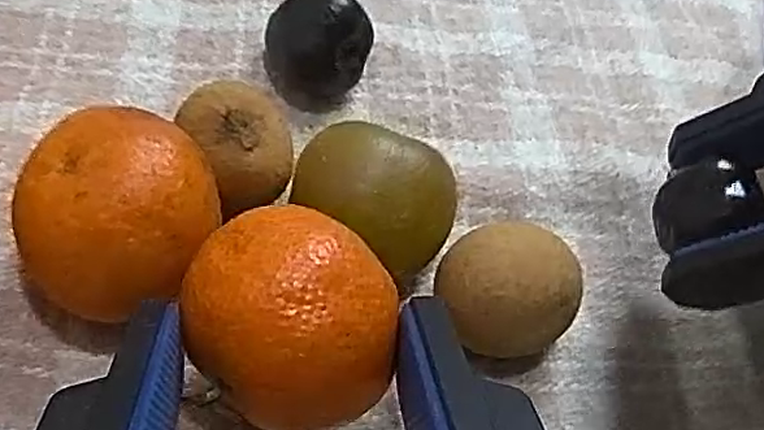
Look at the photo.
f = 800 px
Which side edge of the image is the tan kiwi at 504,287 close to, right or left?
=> right
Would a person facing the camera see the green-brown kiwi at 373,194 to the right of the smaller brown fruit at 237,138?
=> no
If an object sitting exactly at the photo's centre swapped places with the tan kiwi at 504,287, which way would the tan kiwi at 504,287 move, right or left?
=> left
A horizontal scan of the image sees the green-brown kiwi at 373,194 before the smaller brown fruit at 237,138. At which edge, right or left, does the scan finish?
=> left
